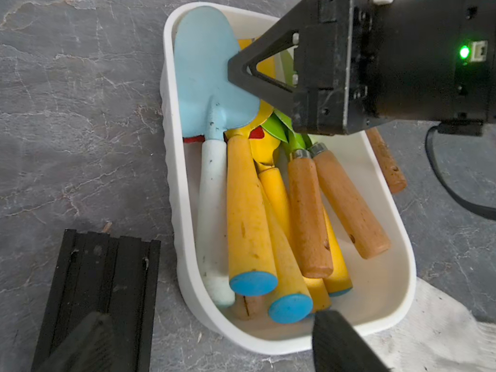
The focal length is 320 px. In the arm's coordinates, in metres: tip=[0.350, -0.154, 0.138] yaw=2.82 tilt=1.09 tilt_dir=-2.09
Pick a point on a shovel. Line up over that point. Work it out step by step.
Shovel: pixel (202, 70)
Spot straight below the gripper: (142, 352)
Offset right in the picture ≈ 0.017 m
Offset up in the picture ≈ 0.166 m
Picture right, in the arm's axes = (cos(yaw), sin(yaw)) = (cos(2.82), sin(2.82)) = (-0.949, 0.316)
Picture up, in the arm's axes = (-sin(yaw), cos(yaw)) = (-0.316, -0.949)
Move = offset right · picture right + offset up · picture up = 0.017 · (-0.949, 0.316) + 0.166 · (-0.316, -0.949) = (-0.069, -0.152) m
Target = tip + move = (0.350, -0.154) + (-0.069, -0.152) = (0.281, -0.306) m
Length of the move = √((-0.069)² + (-0.152)²) = 0.167 m
Lined up before the move (within 0.02 m)? 0.167 ≥ 0.02, so no
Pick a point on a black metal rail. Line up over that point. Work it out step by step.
Black metal rail: pixel (101, 270)
Spot straight below the gripper: (142, 352)
Offset right in the picture ≈ -0.029 m
Offset up in the picture ≈ 0.039 m
Picture right, in the arm's axes = (cos(yaw), sin(yaw)) = (cos(2.82), sin(2.82)) = (-0.949, 0.316)
Picture up, in the arm's axes = (-sin(yaw), cos(yaw)) = (-0.316, -0.949)
Move = offset right · picture right + offset up · picture up = -0.029 · (-0.949, 0.316) + 0.039 · (-0.316, -0.949) = (0.015, -0.046) m
Target = tip + move = (0.350, -0.154) + (0.015, -0.046) = (0.365, -0.200) m
Length of the move = √(0.015² + (-0.046)²) = 0.048 m
Lined up before the move (within 0.02 m)? 0.048 ≥ 0.02, so no
